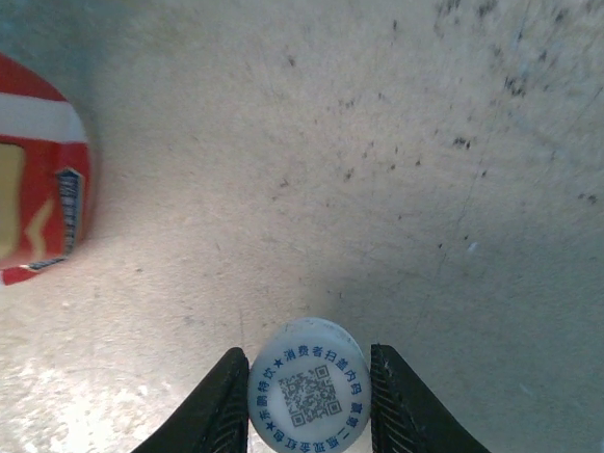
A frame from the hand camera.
Q1. Which one's nearer, the point at (479, 315) or the white cap seen at (310, 391)?
A1. the white cap seen at (310, 391)

Q2. Camera distance of the point at (269, 348)?
A2. 9.5 cm

Q3. How far does the camera sit from the point at (2, 145)?
A3. 9.3 cm

Q4. What's the distance from my viewpoint to the point at (142, 447)?
A4. 5.6 cm

Q5. Find the distance between the point at (602, 102) and the camera.
A5. 13.1 cm

